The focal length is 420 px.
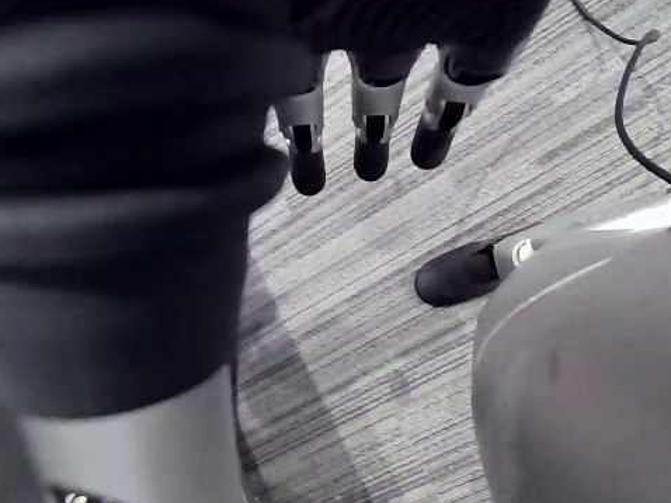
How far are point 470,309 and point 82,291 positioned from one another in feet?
1.95

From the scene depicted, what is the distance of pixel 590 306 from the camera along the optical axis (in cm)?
13.6

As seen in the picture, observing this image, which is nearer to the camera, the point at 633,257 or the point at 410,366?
the point at 633,257

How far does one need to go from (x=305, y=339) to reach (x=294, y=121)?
56.6 cm

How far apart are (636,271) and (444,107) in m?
0.08

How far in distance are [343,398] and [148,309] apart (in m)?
0.64

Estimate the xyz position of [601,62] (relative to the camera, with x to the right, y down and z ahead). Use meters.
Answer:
(0.344, -0.244, 0.571)

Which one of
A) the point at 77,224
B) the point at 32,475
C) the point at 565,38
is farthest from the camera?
the point at 565,38

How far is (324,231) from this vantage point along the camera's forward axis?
2.231ft

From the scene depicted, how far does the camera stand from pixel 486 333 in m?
0.20

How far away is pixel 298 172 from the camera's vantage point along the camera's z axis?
174 mm

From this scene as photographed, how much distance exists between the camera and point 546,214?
0.58 meters

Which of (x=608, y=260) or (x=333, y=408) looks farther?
(x=333, y=408)

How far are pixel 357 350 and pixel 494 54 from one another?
0.59 m

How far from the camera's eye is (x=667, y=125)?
0.54 metres

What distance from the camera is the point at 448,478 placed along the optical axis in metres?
0.59

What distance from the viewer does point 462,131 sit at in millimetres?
620

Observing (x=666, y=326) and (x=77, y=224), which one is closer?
(x=77, y=224)

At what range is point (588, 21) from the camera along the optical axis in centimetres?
58.0

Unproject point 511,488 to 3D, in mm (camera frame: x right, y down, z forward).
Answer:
(54, 73, 130)

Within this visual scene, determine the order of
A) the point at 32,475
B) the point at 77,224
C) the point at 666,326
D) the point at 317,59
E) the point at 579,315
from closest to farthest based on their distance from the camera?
the point at 77,224 → the point at 317,59 → the point at 666,326 → the point at 579,315 → the point at 32,475

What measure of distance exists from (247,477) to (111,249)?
752 millimetres

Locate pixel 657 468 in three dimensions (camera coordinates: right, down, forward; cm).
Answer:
(6.6, 4.4, 8.7)
